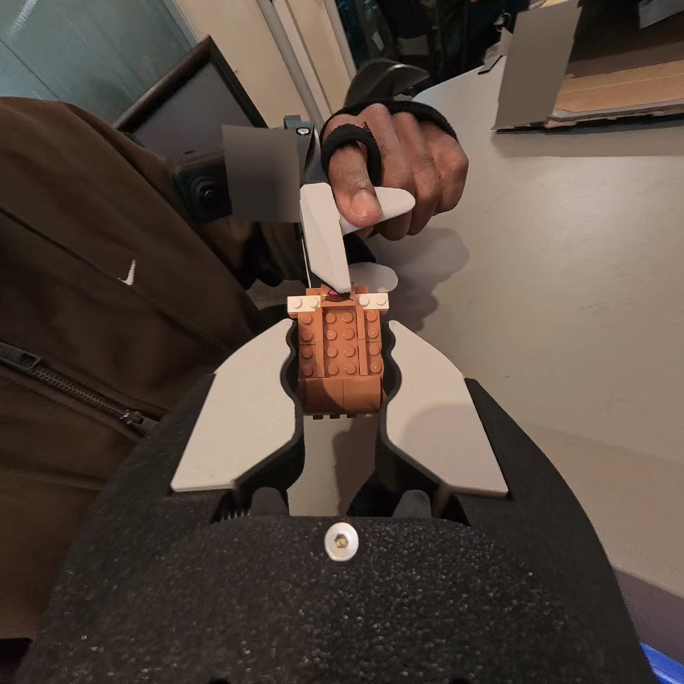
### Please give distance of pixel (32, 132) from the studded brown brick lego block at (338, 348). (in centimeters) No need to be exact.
30 cm

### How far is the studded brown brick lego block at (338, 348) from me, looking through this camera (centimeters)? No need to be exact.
13 cm

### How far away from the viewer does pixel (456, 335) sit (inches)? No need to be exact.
9 in

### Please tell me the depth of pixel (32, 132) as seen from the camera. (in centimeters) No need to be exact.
22 cm

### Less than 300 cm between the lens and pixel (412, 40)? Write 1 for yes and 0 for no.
1

